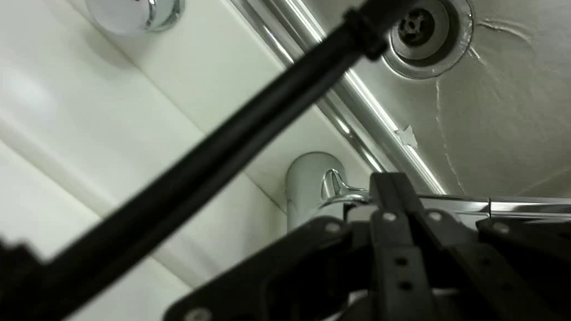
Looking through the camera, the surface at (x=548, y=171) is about 55cm away.
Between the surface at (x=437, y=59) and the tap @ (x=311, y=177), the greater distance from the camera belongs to the surface at (x=437, y=59).
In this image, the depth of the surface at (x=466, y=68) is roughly 50cm.
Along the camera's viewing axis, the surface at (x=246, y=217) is 35cm out.
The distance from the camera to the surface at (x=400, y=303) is 8cm.
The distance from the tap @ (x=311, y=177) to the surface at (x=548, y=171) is 40cm.
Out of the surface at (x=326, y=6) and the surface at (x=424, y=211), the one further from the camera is the surface at (x=326, y=6).
